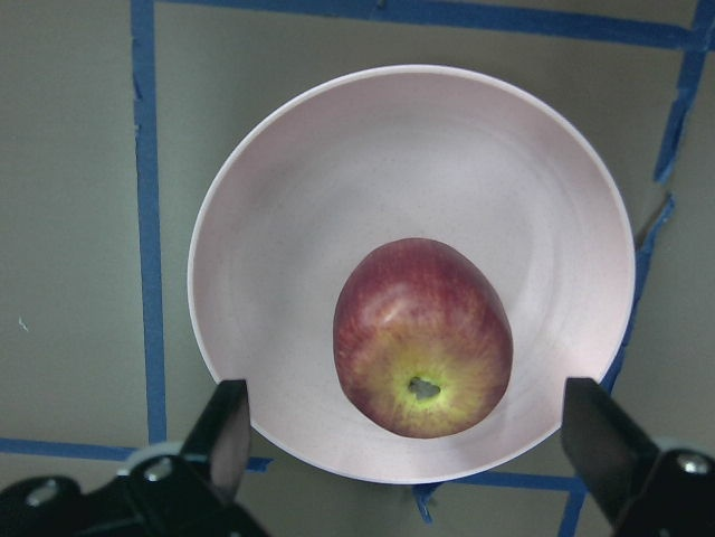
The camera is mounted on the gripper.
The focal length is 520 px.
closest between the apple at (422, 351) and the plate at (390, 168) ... The apple.
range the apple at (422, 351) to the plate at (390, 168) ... 4 inches.
